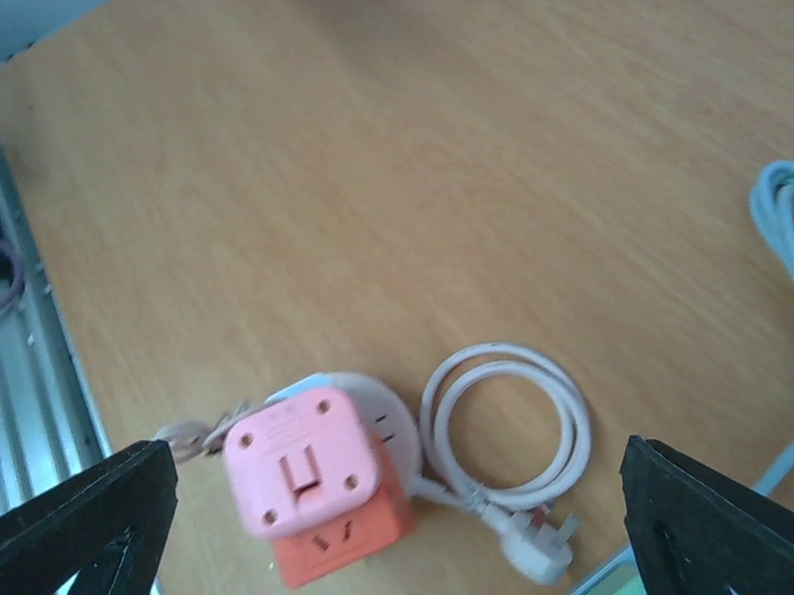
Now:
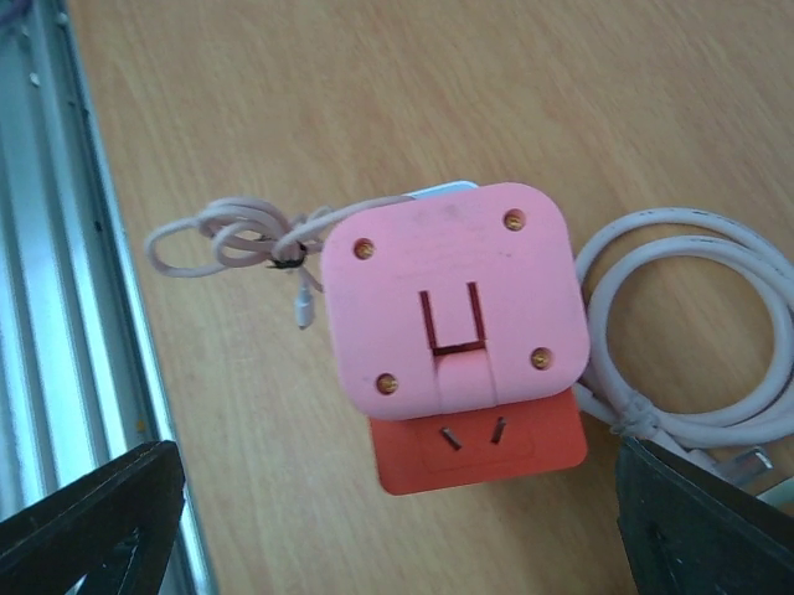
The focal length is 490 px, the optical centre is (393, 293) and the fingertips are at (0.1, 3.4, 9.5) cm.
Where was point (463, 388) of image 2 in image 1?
[313, 510]
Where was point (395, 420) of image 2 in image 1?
[283, 538]
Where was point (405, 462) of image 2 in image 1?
[294, 565]
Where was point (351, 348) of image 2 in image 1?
[246, 502]
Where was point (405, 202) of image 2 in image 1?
[265, 409]
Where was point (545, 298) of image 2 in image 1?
[347, 446]
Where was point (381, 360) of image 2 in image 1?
[264, 504]
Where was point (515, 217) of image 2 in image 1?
[325, 403]
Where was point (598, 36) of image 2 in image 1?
[413, 237]
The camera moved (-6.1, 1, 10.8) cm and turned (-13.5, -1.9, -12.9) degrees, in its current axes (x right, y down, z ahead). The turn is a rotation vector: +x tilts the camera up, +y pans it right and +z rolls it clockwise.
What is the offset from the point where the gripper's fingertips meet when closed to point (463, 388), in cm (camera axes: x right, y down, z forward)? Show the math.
Same point in image 1: (313, 510)
Lens distortion: small
Corrected for the turn = (313, 510) rotated by (13.5, 1.9, 12.9) degrees = (304, 364)
Parallax in x = 304 - 463 = -159 px
Pixels from centre = 304 - 393 = -89 px
Depth = (focal length * move right - pixels from centre * move ahead) / parallax = (490 * (-6.1) - (-89) * 10.8) / (-159) = (-2989 - (-961.2)) / (-159) = -2027.8 / (-159) = 12.8 cm
Right of the camera = (x - centre x) * depth / focal length = (463 - 393) * 12.8 / 490 = 1.8 cm
Down from the camera = (y - centre y) * depth / focal length = (388 - 293) * 12.8 / 490 = 2.5 cm
Offset = (right, down, depth) - fingertips = (1.8, 2.5, 12.8) - (0.1, 3.4, 9.5) = (1.7, -0.9, 3.3) cm
Between the fingers? no
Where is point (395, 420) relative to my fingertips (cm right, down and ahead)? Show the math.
Same point in image 1: (283, 538)
Lens distortion: small
Corrected for the turn = (283, 538) rotated by (13.5, 1.9, 12.9) degrees = (272, 381)
Parallax in x = 272 - 395 = -123 px
Pixels from centre = 272 - 393 = -121 px
Depth = (focal length * move right - pixels from centre * move ahead) / parallax = (490 * (-6.1) - (-121) * 10.8) / (-123) = (-2989 - (-1306.8)) / (-123) = -1682.2 / (-123) = 13.7 cm
Right of the camera = (x - centre x) * depth / focal length = (395 - 393) * 13.7 / 490 = 0.1 cm
Down from the camera = (y - centre y) * depth / focal length = (420 - 293) * 13.7 / 490 = 3.6 cm
Offset = (right, down, depth) - fingertips = (0.1, 3.6, 13.7) - (0.1, 3.4, 9.5) = (0.0, 0.2, 4.2) cm
Between the fingers? no
